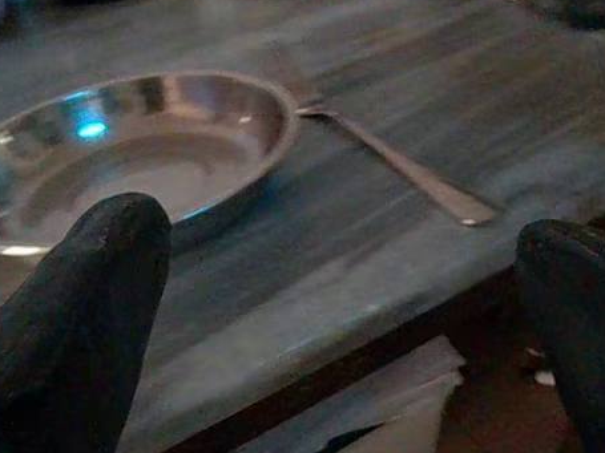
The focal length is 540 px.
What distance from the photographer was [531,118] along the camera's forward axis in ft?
0.927

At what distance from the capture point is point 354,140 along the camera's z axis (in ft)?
0.931

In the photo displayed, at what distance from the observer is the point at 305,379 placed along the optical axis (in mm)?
188

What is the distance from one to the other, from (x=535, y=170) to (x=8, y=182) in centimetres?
24.1

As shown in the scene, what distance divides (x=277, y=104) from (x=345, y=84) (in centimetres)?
8.8

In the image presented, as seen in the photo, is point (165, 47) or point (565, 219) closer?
point (565, 219)

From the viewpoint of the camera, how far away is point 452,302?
8.21 inches

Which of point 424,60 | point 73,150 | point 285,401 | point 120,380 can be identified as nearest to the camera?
point 120,380

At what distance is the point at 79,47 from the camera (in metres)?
0.484

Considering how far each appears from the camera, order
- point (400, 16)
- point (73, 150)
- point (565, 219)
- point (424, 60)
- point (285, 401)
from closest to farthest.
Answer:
point (285, 401)
point (565, 219)
point (73, 150)
point (424, 60)
point (400, 16)

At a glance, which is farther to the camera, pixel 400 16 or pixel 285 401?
pixel 400 16

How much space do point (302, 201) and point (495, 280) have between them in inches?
3.49

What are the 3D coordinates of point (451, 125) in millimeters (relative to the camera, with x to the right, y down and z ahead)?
(80, -54, 287)

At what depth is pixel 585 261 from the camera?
3.23 inches

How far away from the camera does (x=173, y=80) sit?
11.66 inches

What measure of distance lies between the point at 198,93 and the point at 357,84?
0.105m

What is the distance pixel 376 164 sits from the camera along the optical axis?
0.264 metres

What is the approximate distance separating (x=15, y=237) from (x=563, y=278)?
209 millimetres

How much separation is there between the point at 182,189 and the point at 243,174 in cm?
2.9

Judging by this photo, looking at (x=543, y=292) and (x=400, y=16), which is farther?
(x=400, y=16)

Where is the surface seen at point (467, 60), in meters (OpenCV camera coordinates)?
(0.110, -0.111, 0.356)

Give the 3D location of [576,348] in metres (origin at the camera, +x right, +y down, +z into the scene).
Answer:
(0.042, 0.019, 0.083)

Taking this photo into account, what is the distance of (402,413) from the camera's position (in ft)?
2.449
